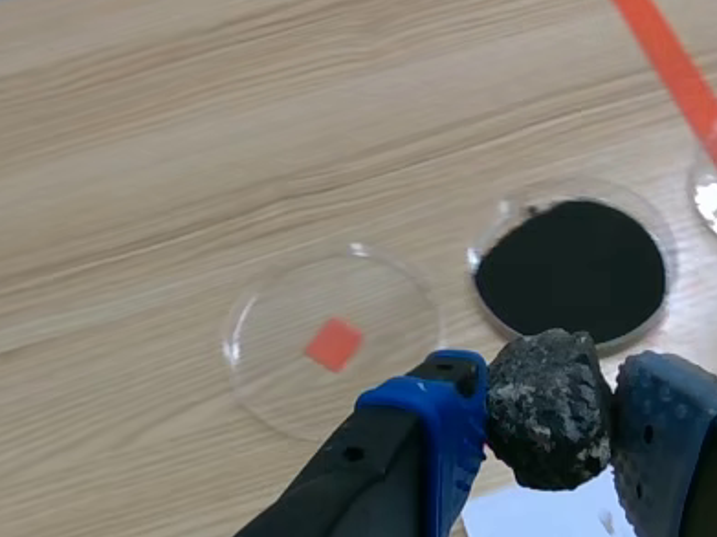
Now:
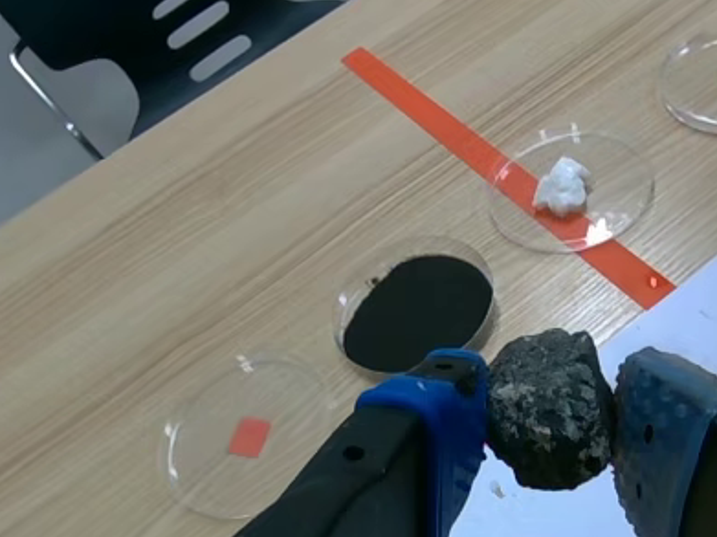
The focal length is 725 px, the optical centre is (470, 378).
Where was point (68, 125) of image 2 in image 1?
out of view
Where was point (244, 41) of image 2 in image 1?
out of view
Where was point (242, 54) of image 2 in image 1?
out of view
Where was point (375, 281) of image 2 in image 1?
[532, 211]
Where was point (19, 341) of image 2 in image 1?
[97, 122]
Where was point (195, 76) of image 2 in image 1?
out of view
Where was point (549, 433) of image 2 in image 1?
moved
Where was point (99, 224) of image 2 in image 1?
[225, 13]
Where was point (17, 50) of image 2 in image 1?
out of view
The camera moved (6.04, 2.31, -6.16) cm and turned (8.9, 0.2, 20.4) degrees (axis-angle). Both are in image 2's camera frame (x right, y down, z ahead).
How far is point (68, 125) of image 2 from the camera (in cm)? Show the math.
Match in image 1: out of view, so can't triangulate
Depth by eye ~ 87.1 cm
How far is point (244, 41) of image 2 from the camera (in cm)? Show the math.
Match in image 1: out of view, so can't triangulate
Depth by eye ~ 111.6 cm
